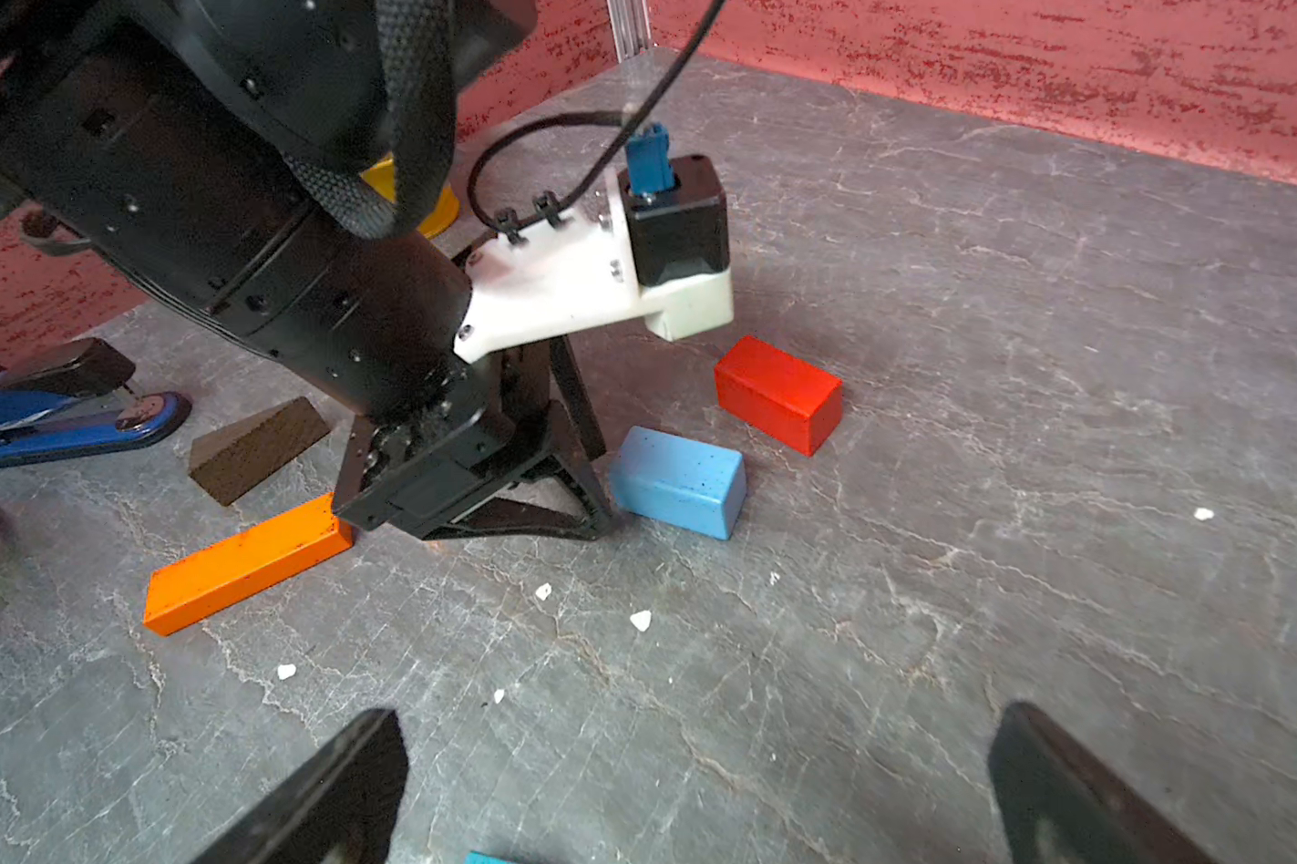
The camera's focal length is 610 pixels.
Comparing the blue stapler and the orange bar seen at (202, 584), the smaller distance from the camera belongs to the orange bar.
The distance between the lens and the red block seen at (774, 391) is 12 inches.
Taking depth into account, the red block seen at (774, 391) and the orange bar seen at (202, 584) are 11 inches apart.
